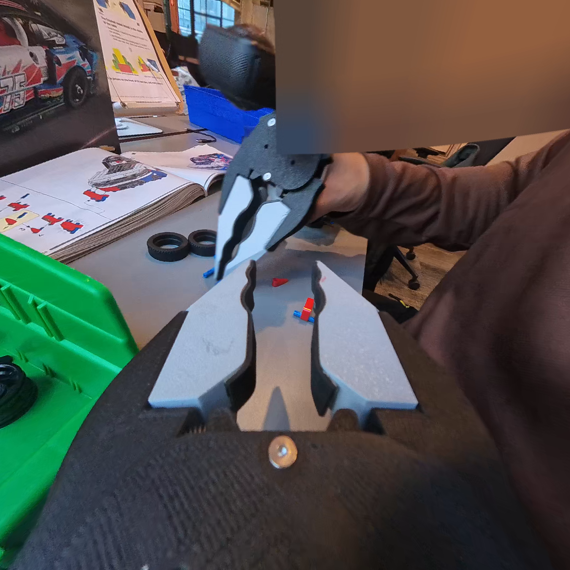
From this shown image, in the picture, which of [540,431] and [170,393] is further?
[540,431]

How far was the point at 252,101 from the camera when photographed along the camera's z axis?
12.6 centimetres

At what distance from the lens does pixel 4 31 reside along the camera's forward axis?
28.0cm

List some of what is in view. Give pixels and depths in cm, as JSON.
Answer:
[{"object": "table", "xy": [139, 283], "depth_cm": 23.6}]

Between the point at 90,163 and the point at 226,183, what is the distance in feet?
0.93

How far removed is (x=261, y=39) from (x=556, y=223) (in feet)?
0.74

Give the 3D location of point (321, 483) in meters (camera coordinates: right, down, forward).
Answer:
(0.007, 0.038, 0.045)

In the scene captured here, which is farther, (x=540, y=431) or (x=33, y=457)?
(x=540, y=431)

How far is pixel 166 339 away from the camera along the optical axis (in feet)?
0.27

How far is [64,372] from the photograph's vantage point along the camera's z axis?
5.81 inches

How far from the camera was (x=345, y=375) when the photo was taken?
70 millimetres

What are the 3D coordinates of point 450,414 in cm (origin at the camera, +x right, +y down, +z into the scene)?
(4.2, 3.3, 6.0)

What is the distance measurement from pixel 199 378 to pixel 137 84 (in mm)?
741

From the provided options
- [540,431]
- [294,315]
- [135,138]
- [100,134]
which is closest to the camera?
[540,431]

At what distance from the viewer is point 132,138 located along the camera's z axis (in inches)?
23.05

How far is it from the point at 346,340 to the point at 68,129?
0.53m

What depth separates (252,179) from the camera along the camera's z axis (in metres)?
0.21

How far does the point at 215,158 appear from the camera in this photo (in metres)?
0.58
